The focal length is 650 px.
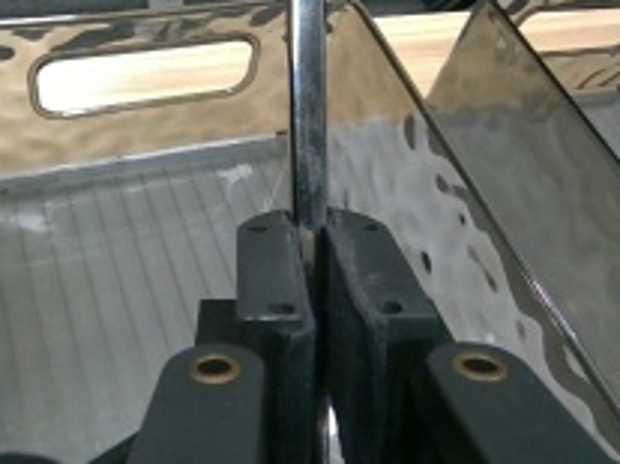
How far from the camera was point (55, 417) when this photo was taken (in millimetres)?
206

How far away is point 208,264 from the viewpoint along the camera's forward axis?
0.826 ft

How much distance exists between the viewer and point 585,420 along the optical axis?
18.2cm

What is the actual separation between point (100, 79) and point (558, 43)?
226 millimetres

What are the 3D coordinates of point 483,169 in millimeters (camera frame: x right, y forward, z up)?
(75, 292, 28)

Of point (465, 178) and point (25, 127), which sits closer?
point (465, 178)

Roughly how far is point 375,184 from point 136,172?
99mm

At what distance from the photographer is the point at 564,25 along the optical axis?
12.67 inches

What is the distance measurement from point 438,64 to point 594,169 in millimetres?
151

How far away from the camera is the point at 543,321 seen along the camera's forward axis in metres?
0.190

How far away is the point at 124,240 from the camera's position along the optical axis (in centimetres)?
24.9

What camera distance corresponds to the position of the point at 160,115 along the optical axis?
263 mm

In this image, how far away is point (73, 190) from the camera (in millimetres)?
256

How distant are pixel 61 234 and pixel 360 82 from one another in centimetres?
12.9

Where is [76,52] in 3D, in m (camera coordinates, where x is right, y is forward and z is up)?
(-0.081, 0.217, 0.062)

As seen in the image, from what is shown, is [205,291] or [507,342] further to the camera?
[205,291]

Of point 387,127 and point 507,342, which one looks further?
point 387,127

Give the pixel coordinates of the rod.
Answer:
[307, 40]
